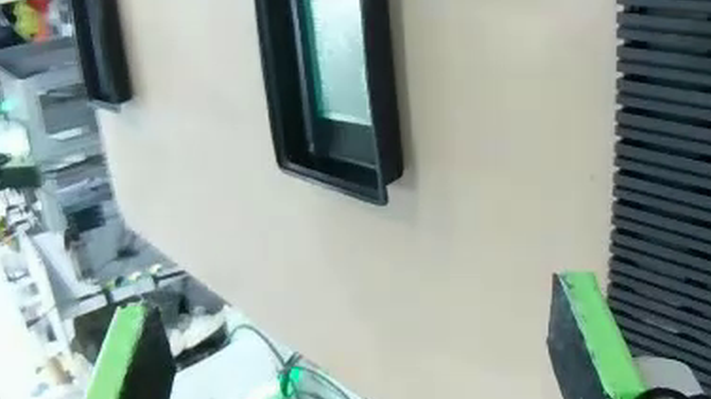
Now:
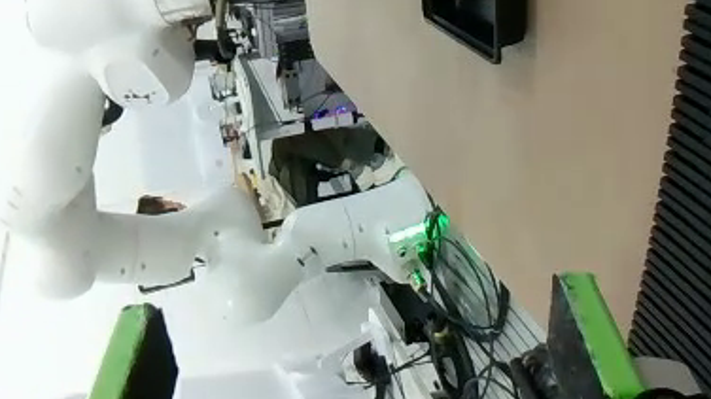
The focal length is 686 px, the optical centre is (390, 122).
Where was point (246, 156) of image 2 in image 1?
[51, 338]
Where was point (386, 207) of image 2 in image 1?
[234, 372]
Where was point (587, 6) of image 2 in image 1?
[480, 132]
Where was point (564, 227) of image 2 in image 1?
[481, 359]
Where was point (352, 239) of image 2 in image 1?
out of view
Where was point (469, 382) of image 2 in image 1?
out of view
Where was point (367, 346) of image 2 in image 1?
out of view
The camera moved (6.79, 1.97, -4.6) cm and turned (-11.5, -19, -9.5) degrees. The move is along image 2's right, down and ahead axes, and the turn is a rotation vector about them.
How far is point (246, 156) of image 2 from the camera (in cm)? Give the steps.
In image 1: (51, 338)
Lens distortion: too large to triangulate
Estimated depth ≈ 287.6 cm
